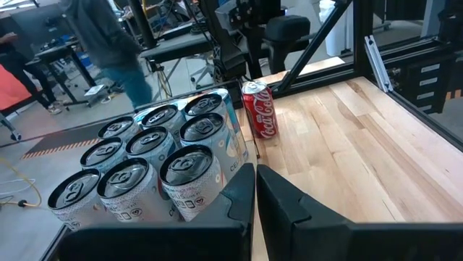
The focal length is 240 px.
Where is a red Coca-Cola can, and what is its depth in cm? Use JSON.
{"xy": [257, 98], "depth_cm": 48.0}
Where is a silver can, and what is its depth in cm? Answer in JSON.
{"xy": [192, 177], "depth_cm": 20.6}
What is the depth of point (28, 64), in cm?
353.3
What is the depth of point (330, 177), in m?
0.409
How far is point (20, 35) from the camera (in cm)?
331.6
